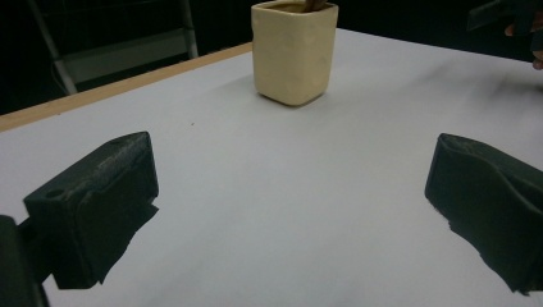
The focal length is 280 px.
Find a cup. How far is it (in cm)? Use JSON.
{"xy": [292, 33], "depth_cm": 29.8}
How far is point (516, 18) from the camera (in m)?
0.353
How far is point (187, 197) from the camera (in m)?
0.231
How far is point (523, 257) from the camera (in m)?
0.060
